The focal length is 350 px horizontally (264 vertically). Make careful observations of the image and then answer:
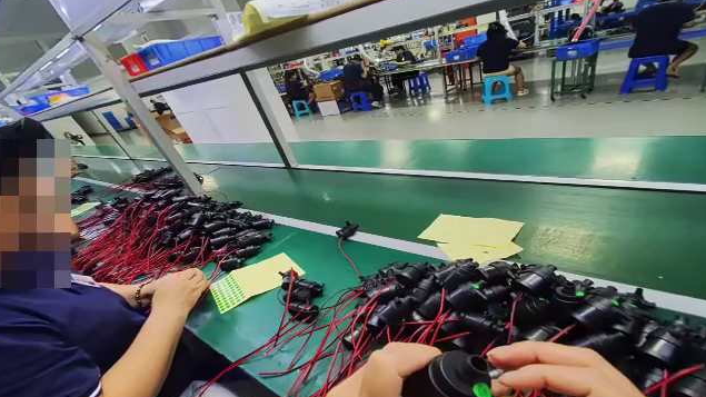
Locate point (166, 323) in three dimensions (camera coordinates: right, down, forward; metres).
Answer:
(-0.314, 0.282, 0.577)

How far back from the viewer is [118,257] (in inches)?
40.04

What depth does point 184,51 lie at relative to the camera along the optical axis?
90.2 cm

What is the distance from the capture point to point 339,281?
707mm

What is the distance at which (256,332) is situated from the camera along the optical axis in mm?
627

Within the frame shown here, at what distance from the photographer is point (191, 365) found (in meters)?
0.785

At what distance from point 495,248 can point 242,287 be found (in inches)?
20.90

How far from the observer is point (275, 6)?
52.5 centimetres

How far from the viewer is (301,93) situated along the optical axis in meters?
6.971

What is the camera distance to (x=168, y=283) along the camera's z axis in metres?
0.639

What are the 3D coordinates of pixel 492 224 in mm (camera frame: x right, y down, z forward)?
(290, 74, 715)

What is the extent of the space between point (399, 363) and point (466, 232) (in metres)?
0.576

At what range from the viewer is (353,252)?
0.766 m

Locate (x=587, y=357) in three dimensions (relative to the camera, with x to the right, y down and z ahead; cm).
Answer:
(11.8, 10.6, 16.7)
